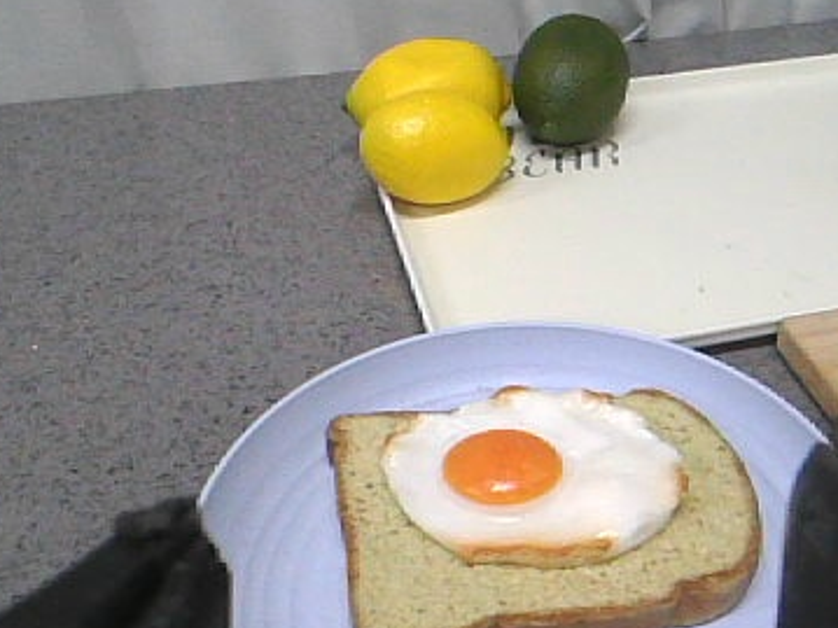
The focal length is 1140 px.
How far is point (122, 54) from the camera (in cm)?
72.7
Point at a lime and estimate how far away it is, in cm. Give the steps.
Location: (575, 61)
Endpoints: (570, 15), (570, 143)
Size in the image = 143 − 15 = 128 px
Real size ≈ 7.2 cm
Depth = focal length × real size / size in the image = 1140 × 7.2 / 128 = 64.1 cm
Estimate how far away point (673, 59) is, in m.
0.78
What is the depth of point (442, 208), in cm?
60.4
